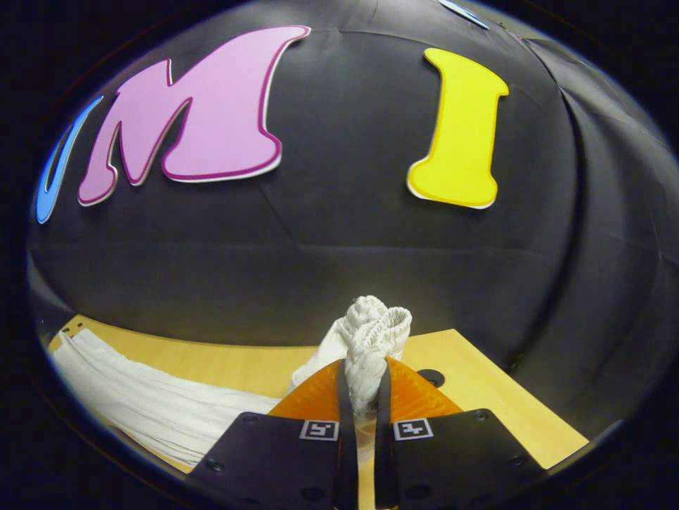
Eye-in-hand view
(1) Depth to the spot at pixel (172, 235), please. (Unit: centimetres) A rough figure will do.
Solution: 35cm
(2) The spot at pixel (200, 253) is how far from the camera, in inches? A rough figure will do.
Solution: 15in
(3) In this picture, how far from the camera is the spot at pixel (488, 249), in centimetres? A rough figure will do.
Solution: 50cm
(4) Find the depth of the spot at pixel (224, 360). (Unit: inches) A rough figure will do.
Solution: 19in
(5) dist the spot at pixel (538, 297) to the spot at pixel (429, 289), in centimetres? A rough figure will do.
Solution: 48cm
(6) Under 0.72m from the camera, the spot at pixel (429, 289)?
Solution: yep
